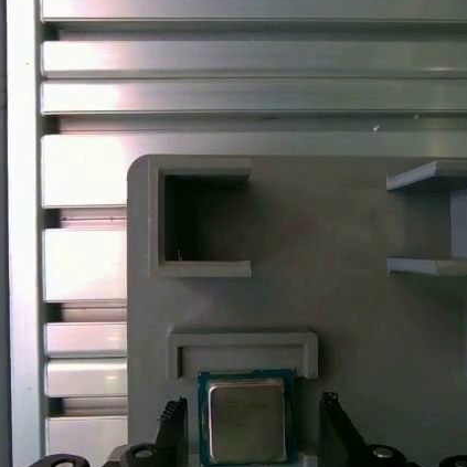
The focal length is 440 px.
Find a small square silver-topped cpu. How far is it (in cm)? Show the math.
Pixel: (245, 407)
Edges: (245, 379), (247, 463)
Apparent span = sqrt((247 - 245)^2 + (463 - 379)^2) = 84 px
Physical span ≈ 3.2 cm
Distance = focal length * physical span / apparent span = 440 * 3.2 / 84 = 16.8 cm
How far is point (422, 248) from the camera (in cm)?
18.1
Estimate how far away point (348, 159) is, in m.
0.181
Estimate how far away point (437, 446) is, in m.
0.182
